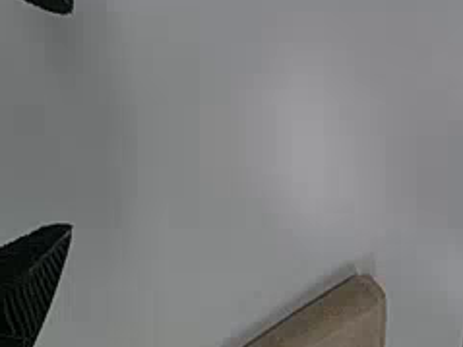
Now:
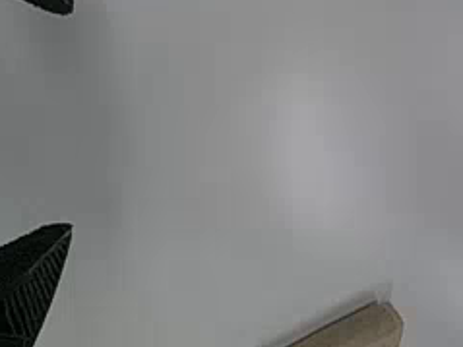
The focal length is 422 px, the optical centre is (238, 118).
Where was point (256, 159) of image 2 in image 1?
[225, 127]
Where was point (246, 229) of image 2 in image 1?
[217, 201]
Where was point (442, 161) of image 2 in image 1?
[426, 136]
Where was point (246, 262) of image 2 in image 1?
[218, 236]
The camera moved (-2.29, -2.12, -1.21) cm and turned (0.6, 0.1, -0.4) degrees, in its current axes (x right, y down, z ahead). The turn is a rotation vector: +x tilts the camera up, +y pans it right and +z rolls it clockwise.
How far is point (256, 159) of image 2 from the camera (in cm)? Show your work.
Same point in image 1: (225, 127)
Lens distortion: small
With the camera's turn undone = (225, 127) rotated by (-0.6, -0.1, 0.4) degrees = (224, 131)
Parallax in x = 224 − 256 = -32 px
Pixels from centre = 224 − 238 = -14 px
Depth = (focal length × move right − pixels from centre × move ahead) / parallax = (422 × (-2.29) − (-14) × (-1.21)) / (-32) = (-966.38 − 16.94) / (-32) = -983.32 / (-32) = 30.7 cm
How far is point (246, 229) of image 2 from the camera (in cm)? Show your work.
Same point in image 1: (217, 201)
Lens distortion: small
With the camera's turn undone = (217, 201) rotated by (-0.6, -0.1, 0.4) degrees = (216, 205)
Parallax in x = 216 − 246 = -30 px
Pixels from centre = 216 − 238 = -22 px
Depth = (focal length × move right − pixels from centre × move ahead) / parallax = (422 × (-2.29) − (-22) × (-1.21)) / (-30) = (-966.38 − 26.62) / (-30) = -993 / (-30) = 33.1 cm
